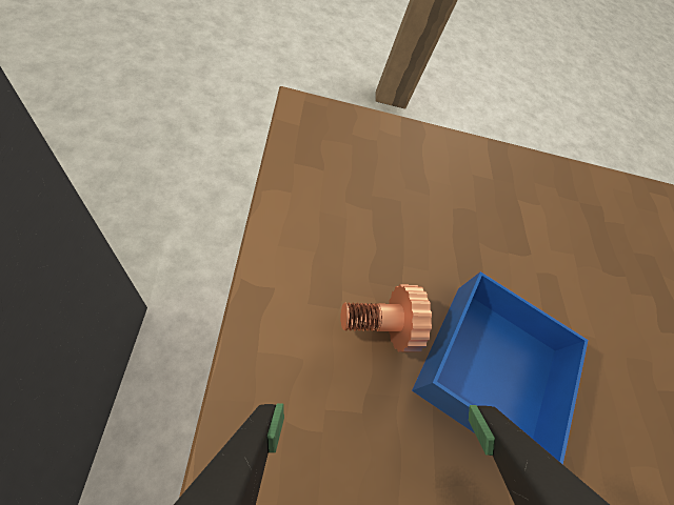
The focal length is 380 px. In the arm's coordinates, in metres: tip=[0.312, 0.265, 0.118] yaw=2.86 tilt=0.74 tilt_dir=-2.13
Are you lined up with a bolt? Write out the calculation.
Bolt: at (394, 318)
Spot straight below the gripper: (310, 433)
Offset right in the picture ≈ 0.049 m
Offset up in the picture ≈ 0.071 m
Picture right, in the arm's axes = (cos(yaw), sin(yaw)) = (cos(2.86), sin(2.86)) = (-0.961, 0.278)
Picture up, in the arm's axes = (-sin(yaw), cos(yaw)) = (-0.278, -0.961)
Move = offset right * picture right + offset up * picture up = 0.049 * (-0.961, 0.278) + 0.071 * (-0.278, -0.961) = (-0.067, -0.055) m
Goal = tip + move = (0.312, 0.265) + (-0.067, -0.055) = (0.245, 0.210) m
Length of the move = sqrt((-0.067)^2 + (-0.055)^2) = 0.087 m
Lined up (within 0.02 m)? 0.087 >= 0.02, so no
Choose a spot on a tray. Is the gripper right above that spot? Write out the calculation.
Tray: at (504, 363)
Spot straight below the gripper: (310, 433)
Offset right in the picture ≈ 0.151 m
Offset up in the picture ≈ 0.053 m
Picture right, in the arm's axes = (cos(yaw), sin(yaw)) = (cos(2.86), sin(2.86)) = (-0.961, 0.278)
Picture up, in the arm's axes = (-sin(yaw), cos(yaw)) = (-0.278, -0.961)
Move = offset right * picture right + offset up * picture up = 0.151 * (-0.961, 0.278) + 0.053 * (-0.278, -0.961) = (-0.160, -0.009) m
Goal = tip + move = (0.312, 0.265) + (-0.160, -0.009) = (0.152, 0.256) m
Length of the move = sqrt((-0.160)^2 + (-0.009)^2) = 0.160 m
Lined up (within 0.02 m)? 0.160 >= 0.02, so no
